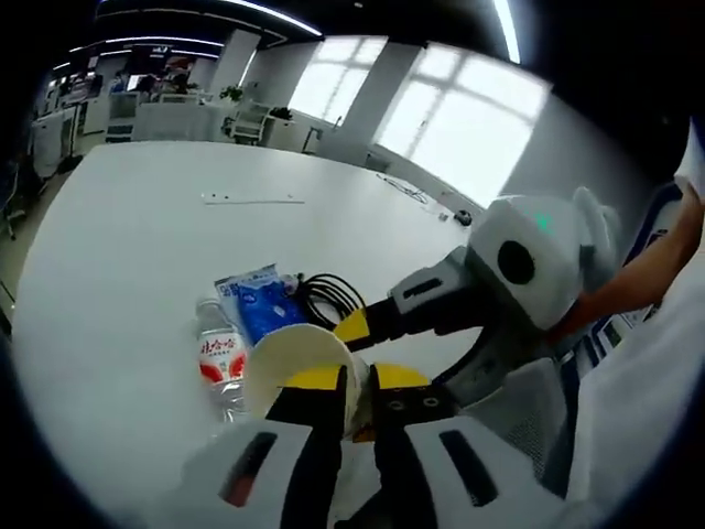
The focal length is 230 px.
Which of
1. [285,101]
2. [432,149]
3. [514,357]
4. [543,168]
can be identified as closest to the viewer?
[514,357]

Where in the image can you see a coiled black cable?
(331,295)

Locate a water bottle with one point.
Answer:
(220,357)

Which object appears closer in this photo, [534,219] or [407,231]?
[534,219]

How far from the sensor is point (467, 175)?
2219mm

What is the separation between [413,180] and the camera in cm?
255.1

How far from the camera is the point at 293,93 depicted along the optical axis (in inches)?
137.76

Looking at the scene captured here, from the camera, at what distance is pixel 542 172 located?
166.6 cm

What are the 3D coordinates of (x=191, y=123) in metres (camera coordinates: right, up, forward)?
(-0.782, 0.643, 0.719)

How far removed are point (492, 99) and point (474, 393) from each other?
2.883 meters

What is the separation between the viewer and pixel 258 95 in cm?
385.2

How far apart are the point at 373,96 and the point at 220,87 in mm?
3601

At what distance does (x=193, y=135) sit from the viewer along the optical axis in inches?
29.85

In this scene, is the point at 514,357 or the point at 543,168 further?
the point at 543,168

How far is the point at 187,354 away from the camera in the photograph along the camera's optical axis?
186 mm

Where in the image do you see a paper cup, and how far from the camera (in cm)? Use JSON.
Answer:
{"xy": [295, 357], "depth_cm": 10.9}

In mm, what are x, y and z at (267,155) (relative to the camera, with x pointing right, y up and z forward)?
(-400, 462, 875)

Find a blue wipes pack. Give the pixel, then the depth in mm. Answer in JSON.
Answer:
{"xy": [259, 300], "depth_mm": 270}

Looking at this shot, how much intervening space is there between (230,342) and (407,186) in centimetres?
182.9

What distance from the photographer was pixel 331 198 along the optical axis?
2.467 feet

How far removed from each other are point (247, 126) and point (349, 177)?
241.9 cm
